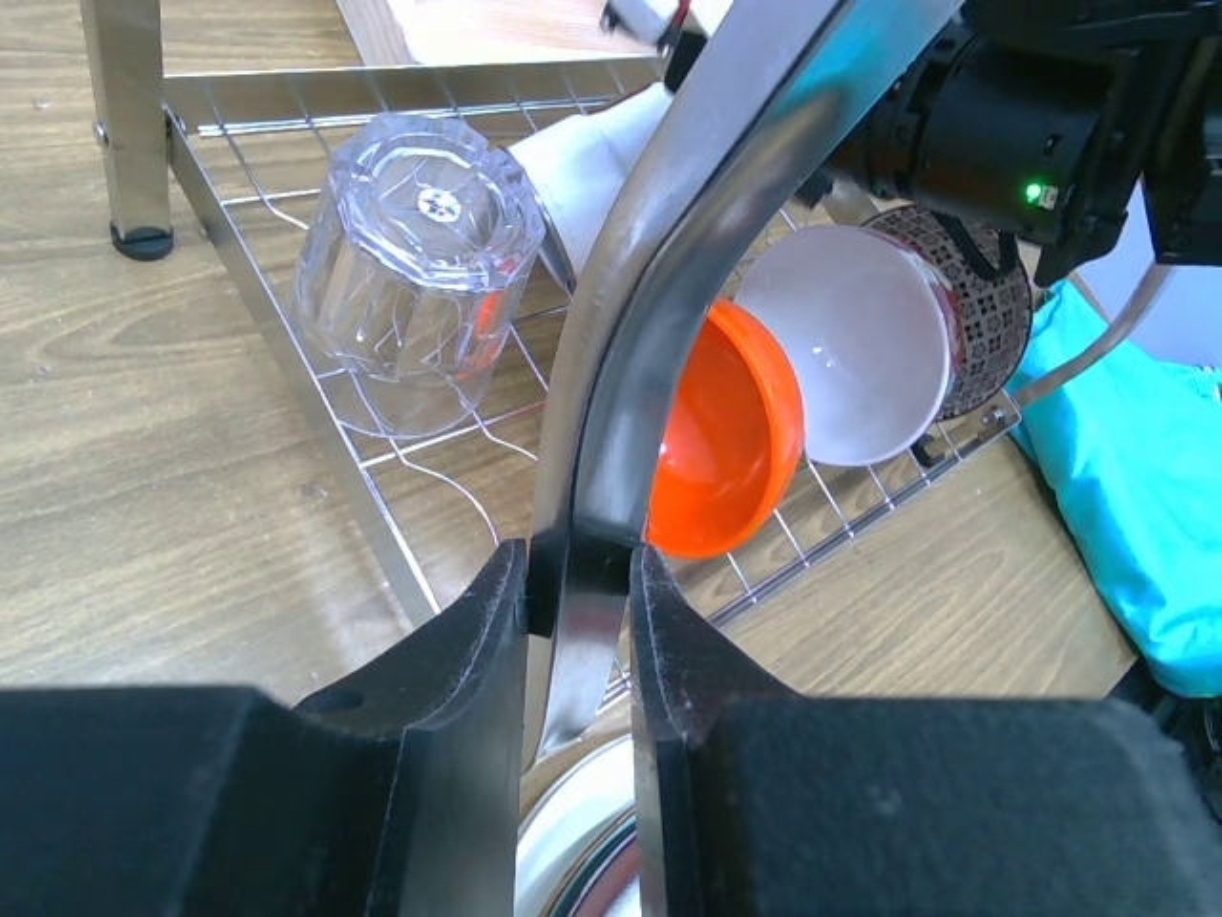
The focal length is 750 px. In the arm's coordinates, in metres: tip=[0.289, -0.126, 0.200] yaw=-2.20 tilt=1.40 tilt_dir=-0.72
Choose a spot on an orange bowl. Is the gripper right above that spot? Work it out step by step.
Orange bowl: pixel (732, 444)
Where the gripper would land: (584, 561)
Offset right in the image ≈ 0.098 m
Offset up in the image ≈ 0.096 m
Image right, in the arm's axes = (cos(yaw), sin(yaw)) = (cos(-2.20), sin(-2.20)) = (-0.589, -0.808)
Image up, in the arm's axes = (-sin(yaw), cos(yaw)) = (0.808, -0.589)
Move = offset right · image right + offset up · image up = 0.098 · (-0.589, -0.808) + 0.096 · (0.808, -0.589) = (0.020, -0.136) m
Target = tip + move = (0.289, -0.126) + (0.020, -0.136) = (0.309, -0.262) m
Distance to move = √(0.020² + (-0.136)²) = 0.137 m
Lined up (within 0.02 m)? 0.137 ≥ 0.02, so no
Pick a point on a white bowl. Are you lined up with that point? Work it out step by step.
White bowl: pixel (854, 314)
Where the gripper would land: (584, 561)
Offset right in the image ≈ 0.164 m
Offset up in the image ≈ 0.175 m
Image right, in the arm's axes = (cos(yaw), sin(yaw)) = (cos(-2.20), sin(-2.20)) = (-0.589, -0.808)
Image up, in the arm's axes = (-sin(yaw), cos(yaw)) = (0.808, -0.589)
Move = offset right · image right + offset up · image up = 0.164 · (-0.589, -0.808) + 0.175 · (0.808, -0.589) = (0.045, -0.236) m
Target = tip + move = (0.289, -0.126) + (0.045, -0.236) = (0.334, -0.362) m
Distance to move = √(0.045² + (-0.236)²) = 0.240 m
Lined up (within 0.02 m)? 0.240 ≥ 0.02, so no
